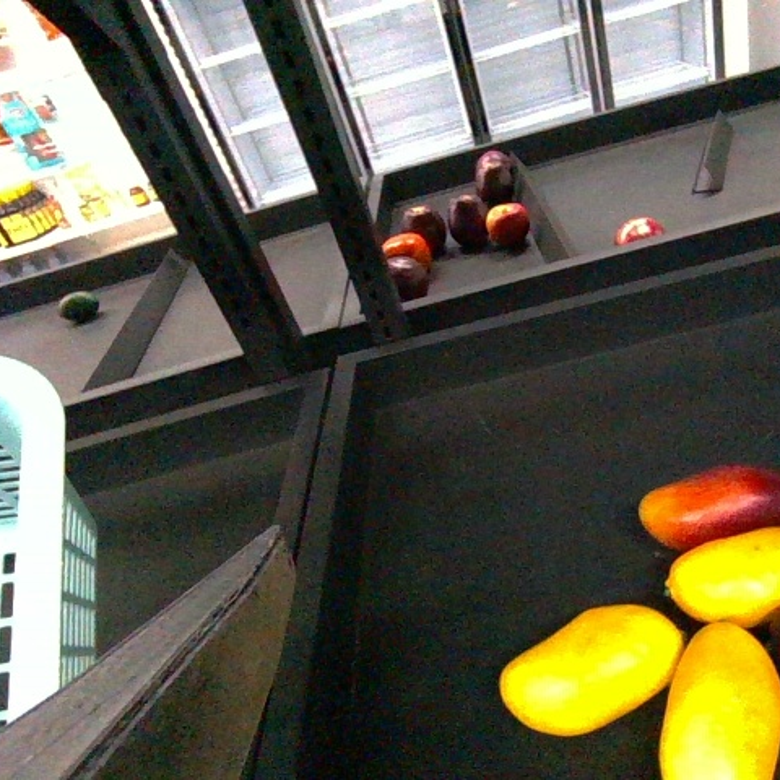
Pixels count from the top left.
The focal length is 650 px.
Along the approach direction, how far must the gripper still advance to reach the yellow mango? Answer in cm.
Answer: around 19.6 cm
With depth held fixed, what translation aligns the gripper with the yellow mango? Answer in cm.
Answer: right by 5.9 cm, down by 29.0 cm
